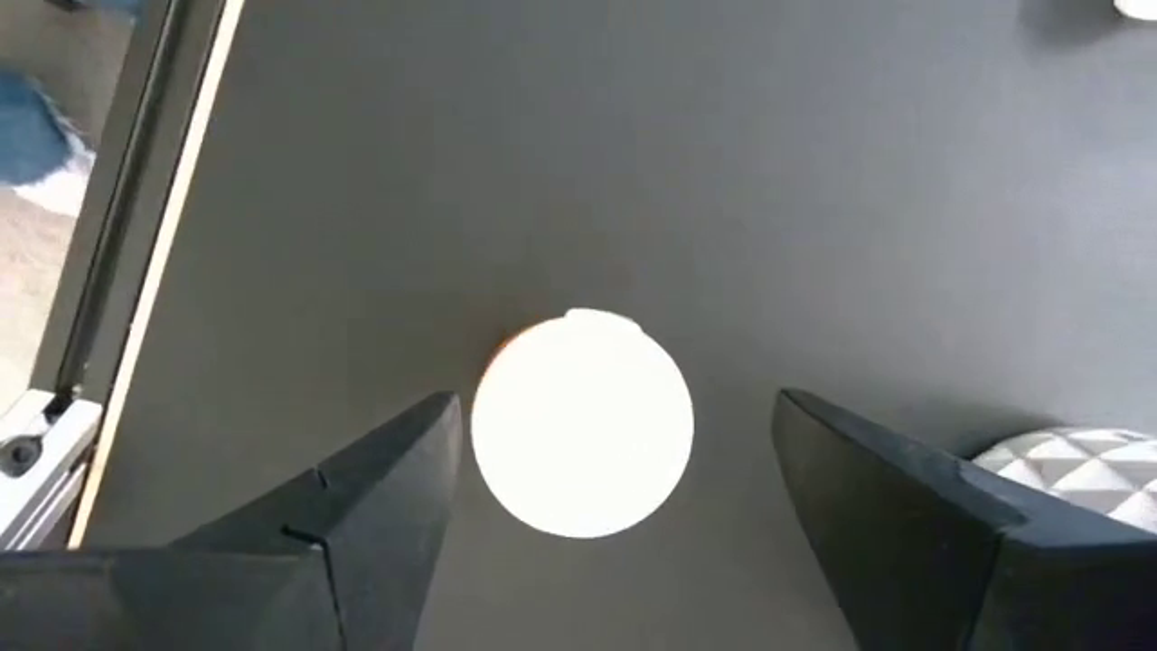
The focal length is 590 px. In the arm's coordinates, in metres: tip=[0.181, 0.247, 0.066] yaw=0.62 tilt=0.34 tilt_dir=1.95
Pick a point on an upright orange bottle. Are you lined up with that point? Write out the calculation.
Upright orange bottle: at (583, 424)
Spot straight below the gripper: (627, 413)
Gap right in the image ≈ -0.009 m
Gap up in the image ≈ -0.002 m
Image right, in the arm's axes = (cos(yaw), sin(yaw)) = (cos(0.62), sin(0.62)) = (0.814, 0.581)
Image up, in the arm's axes = (-sin(yaw), cos(yaw)) = (-0.581, 0.814)
Move = gap right × image right + gap up × image up = -0.009 × (0.814, 0.581) + (-0.002) × (-0.581, 0.814) = (-0.006, -0.007) m
Target = tip + move = (0.181, 0.247) + (-0.006, -0.007) = (0.175, 0.240) m
Length of the move = √((-0.006)² + (-0.007)²) = 0.009 m
Lined up (within 0.02 m)? 0.009 < 0.02, so yes
